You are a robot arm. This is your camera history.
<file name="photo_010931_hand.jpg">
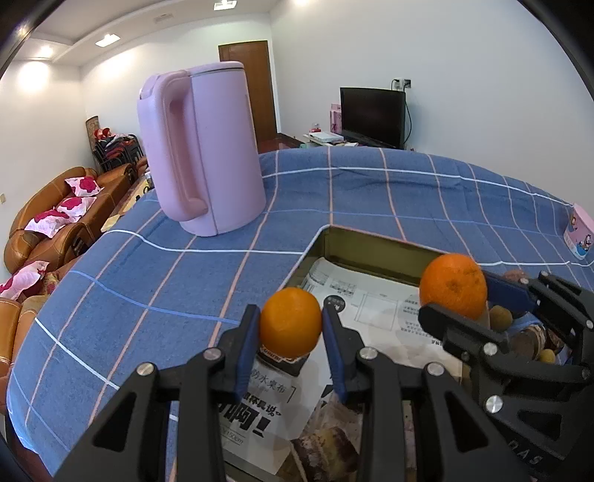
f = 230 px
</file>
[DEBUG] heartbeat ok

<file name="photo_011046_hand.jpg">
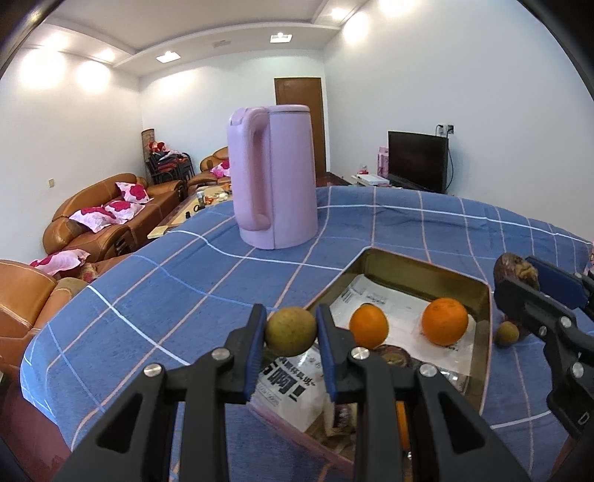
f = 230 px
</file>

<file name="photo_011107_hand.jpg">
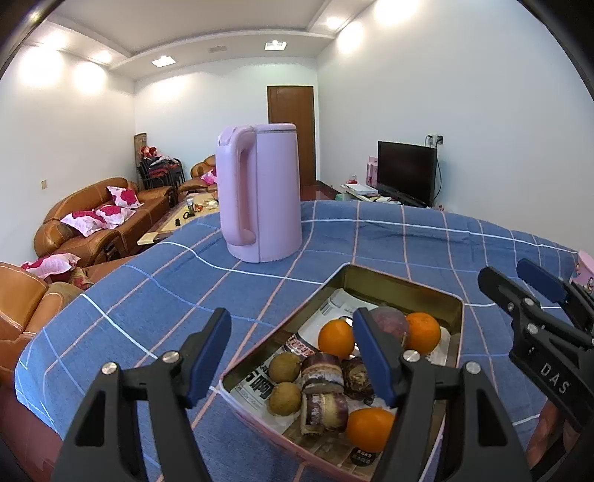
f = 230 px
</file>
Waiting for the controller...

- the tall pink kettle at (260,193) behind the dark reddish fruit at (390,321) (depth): 14.7cm
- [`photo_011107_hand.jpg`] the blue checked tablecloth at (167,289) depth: 27.5cm
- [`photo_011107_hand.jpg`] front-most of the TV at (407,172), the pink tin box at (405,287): the pink tin box
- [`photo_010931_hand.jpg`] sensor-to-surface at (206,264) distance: 24.0cm
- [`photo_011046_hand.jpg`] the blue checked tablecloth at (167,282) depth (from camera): 25.7cm
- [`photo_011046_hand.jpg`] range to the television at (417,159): 148.2cm
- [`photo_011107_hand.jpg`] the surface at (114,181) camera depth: 232.2cm
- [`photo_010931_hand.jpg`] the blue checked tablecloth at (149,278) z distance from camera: 22.1cm
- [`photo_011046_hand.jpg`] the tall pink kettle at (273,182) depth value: 29.7cm
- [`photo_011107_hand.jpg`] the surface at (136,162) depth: 324.8cm
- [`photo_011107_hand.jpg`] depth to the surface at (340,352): 18.0cm
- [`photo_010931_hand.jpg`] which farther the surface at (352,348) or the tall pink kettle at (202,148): the tall pink kettle at (202,148)
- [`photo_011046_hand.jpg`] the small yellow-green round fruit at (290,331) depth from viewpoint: 10.0cm
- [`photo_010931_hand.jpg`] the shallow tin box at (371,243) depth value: 18.9cm
